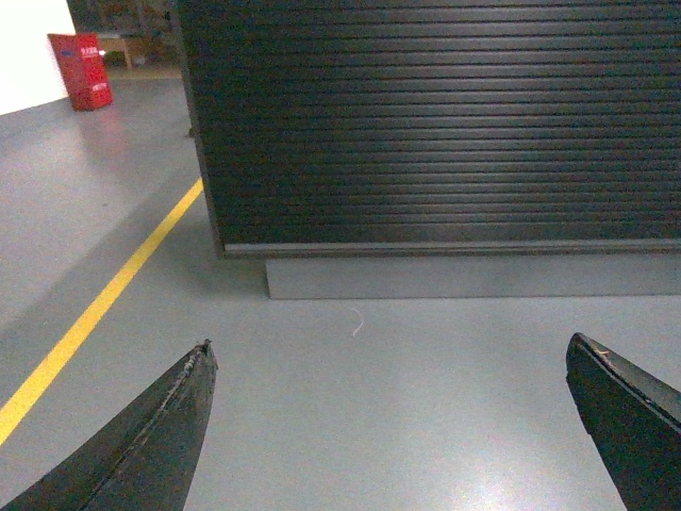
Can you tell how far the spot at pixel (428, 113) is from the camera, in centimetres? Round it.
83 cm

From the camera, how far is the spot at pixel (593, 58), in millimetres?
777 mm

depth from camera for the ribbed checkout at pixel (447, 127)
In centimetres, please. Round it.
84 cm

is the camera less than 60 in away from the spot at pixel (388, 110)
yes

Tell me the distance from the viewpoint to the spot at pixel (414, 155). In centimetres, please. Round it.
87 cm

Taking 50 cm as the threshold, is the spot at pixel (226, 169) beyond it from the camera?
yes

